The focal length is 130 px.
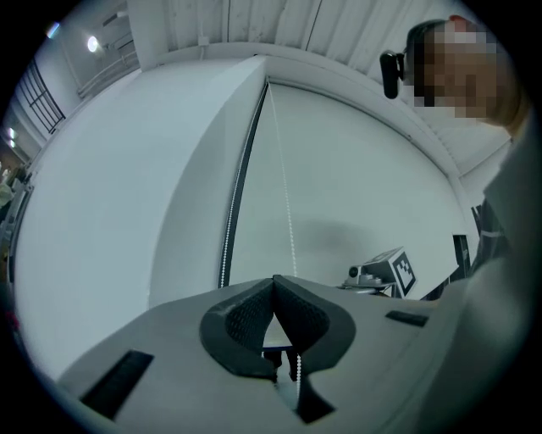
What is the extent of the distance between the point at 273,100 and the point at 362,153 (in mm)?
557

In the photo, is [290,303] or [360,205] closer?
[290,303]

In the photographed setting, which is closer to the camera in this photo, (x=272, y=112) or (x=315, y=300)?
(x=315, y=300)

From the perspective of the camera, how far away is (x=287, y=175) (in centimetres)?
38.0

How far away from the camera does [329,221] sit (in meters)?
0.34

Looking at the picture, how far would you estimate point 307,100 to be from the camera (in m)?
0.64

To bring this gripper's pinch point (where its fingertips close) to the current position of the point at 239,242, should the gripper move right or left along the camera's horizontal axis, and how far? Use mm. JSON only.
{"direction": "left", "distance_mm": 83}

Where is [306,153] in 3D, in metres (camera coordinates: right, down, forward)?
(0.126, -0.226, 0.430)

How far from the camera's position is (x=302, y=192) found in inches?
14.31

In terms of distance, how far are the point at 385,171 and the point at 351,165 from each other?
25.1 centimetres

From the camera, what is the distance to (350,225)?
34.6 centimetres

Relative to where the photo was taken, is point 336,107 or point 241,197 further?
point 336,107

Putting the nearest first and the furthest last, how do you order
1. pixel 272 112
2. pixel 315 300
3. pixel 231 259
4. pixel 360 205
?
pixel 315 300
pixel 231 259
pixel 360 205
pixel 272 112

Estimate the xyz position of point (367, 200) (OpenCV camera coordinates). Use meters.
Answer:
(0.349, -0.056, 0.396)

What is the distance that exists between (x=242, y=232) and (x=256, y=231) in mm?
33

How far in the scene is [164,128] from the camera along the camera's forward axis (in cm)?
13.5

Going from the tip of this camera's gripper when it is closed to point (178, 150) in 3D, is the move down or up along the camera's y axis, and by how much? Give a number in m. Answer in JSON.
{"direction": "up", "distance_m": 0.132}

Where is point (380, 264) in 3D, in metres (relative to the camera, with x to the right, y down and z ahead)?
(0.155, 0.068, 0.142)

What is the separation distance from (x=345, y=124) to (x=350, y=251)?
737 millimetres

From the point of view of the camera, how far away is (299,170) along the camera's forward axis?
39.3 cm

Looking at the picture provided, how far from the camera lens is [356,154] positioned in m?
0.49

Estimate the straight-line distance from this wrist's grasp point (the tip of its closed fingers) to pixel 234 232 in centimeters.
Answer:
21.2

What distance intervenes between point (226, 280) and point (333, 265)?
0.861 feet

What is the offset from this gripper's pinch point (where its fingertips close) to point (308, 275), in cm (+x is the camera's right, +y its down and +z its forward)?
(8.1, 9.1, 17.2)

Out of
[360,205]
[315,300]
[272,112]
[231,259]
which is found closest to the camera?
[315,300]

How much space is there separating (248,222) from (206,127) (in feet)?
0.72

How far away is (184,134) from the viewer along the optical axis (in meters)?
0.13
